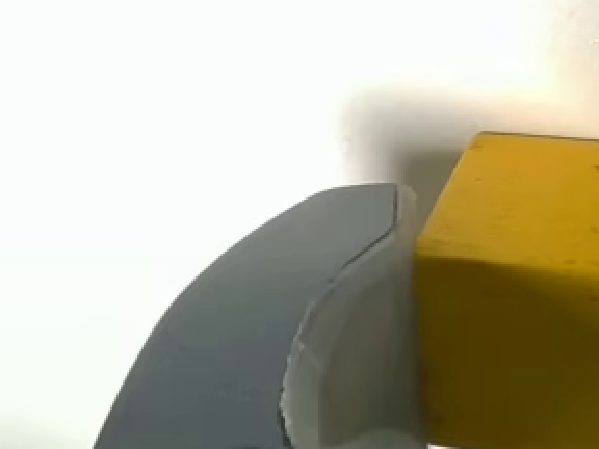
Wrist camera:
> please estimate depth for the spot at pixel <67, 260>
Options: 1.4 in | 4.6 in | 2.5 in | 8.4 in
8.4 in
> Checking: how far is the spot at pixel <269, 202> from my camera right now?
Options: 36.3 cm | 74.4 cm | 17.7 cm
17.7 cm
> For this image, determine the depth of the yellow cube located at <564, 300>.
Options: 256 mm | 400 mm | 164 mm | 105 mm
105 mm
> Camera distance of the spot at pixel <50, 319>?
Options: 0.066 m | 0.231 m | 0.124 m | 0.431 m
0.231 m
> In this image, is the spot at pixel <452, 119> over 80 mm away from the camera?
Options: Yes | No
Yes
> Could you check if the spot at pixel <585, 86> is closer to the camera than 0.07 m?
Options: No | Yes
No
